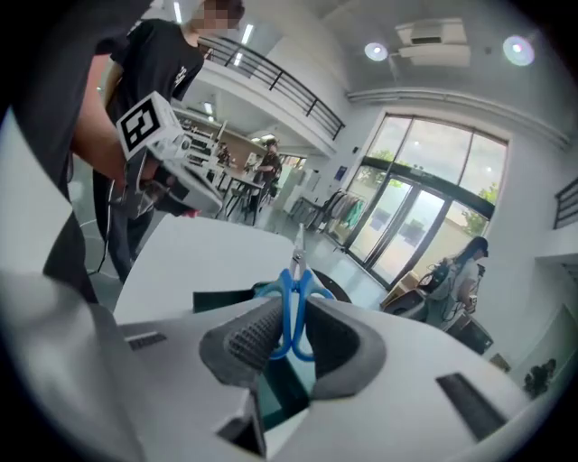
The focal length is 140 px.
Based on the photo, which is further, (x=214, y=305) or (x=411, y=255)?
(x=411, y=255)

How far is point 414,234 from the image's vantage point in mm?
2447

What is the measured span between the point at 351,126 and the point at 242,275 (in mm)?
5427

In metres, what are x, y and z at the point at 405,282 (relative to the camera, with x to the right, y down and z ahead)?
(2.101, 1.007, 2.061)

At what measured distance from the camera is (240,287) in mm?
350

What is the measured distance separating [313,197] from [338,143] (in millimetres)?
2126

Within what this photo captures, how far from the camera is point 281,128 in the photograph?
403.0cm

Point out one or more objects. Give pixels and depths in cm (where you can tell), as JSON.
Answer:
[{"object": "scissors", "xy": [293, 303]}, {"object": "box", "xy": [222, 299], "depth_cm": 23.9}]

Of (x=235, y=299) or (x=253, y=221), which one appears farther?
(x=253, y=221)

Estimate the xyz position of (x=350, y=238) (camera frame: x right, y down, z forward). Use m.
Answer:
(1.603, 0.254, 3.658)

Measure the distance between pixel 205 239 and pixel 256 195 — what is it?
7.016ft

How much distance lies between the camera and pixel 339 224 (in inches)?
165.86

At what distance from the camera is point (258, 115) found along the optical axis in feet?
11.682

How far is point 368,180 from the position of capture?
3.518 metres

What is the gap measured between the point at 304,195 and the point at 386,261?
3.313m

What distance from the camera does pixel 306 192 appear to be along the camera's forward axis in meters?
4.763

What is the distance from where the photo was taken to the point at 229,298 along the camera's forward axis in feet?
0.812

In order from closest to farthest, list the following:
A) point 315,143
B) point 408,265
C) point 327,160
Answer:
point 408,265 → point 315,143 → point 327,160
